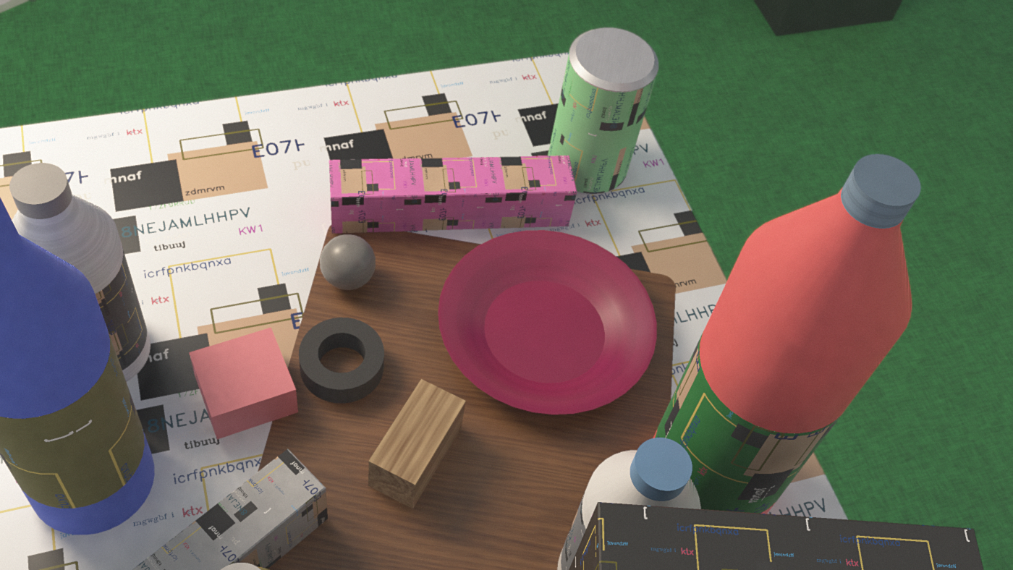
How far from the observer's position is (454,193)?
79.4 centimetres

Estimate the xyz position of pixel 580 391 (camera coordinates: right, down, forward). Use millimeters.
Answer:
(51, 74, 744)

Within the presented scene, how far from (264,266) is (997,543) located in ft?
4.391

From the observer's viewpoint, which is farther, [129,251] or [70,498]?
[129,251]

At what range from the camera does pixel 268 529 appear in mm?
626

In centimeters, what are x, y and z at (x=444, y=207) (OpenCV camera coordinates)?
(-4.6, -5.8, 80.4)

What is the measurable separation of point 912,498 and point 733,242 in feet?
1.763

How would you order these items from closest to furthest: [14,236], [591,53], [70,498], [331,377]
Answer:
[14,236] < [70,498] < [331,377] < [591,53]

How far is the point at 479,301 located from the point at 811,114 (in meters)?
1.562

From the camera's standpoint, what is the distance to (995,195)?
2.091 metres

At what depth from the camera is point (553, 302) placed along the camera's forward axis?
79.4cm

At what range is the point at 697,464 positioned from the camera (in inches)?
25.03

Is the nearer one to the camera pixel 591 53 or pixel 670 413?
pixel 670 413

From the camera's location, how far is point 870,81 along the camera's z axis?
224.3cm

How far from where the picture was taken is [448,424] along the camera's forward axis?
691 millimetres

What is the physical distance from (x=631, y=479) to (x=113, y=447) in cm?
28.9

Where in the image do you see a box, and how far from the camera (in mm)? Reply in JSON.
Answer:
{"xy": [451, 193], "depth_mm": 794}

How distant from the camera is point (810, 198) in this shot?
2033mm
